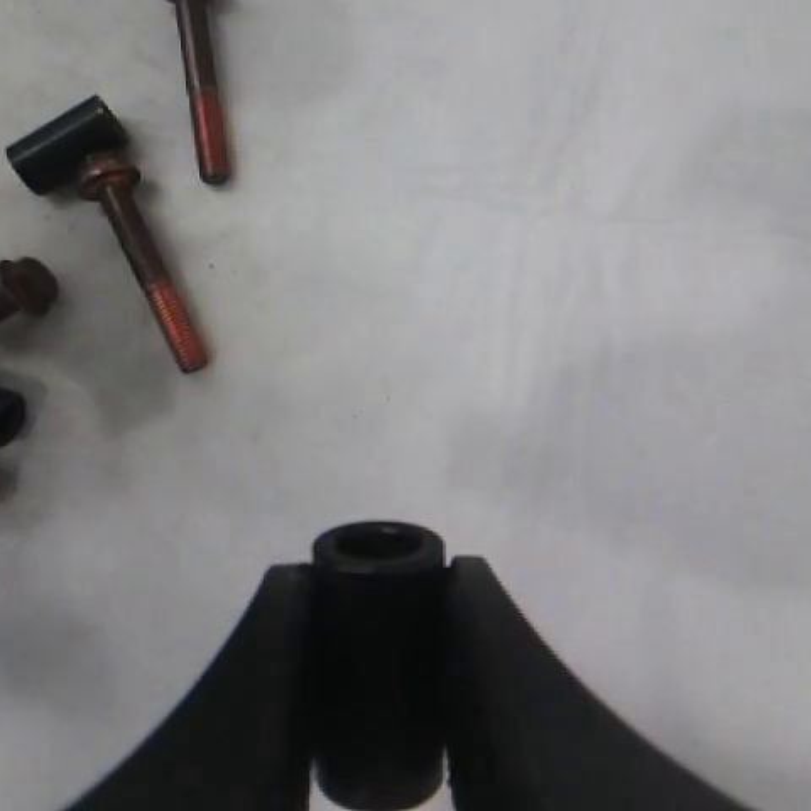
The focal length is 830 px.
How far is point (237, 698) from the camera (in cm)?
8.2
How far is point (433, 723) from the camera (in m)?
0.107
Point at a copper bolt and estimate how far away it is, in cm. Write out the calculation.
Position in the image: (107, 176)
Opposite edges: (94, 156), (206, 351)
Span in pixels = sqrt((206 - 94)^2 + (351 - 156)^2) = 225 px
Physical span ≈ 6.8 cm
Distance from the camera = focal length * physical span / span in pixels = 830 * 6.8 / 225 = 25.1 cm
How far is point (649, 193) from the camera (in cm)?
24.7
